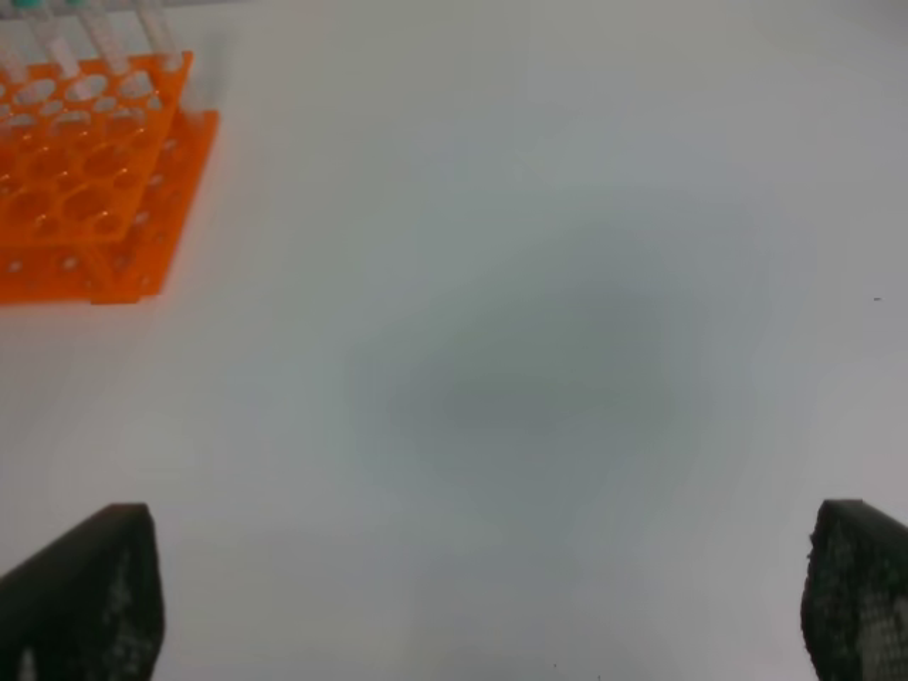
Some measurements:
> Point to a rack, then give the depth in centimetres. (Use "null" if it's out of view.)
x=84, y=186, 49.3 centimetres
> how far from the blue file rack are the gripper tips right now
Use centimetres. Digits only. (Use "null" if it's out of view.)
null
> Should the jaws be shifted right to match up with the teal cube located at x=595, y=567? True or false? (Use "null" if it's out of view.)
null
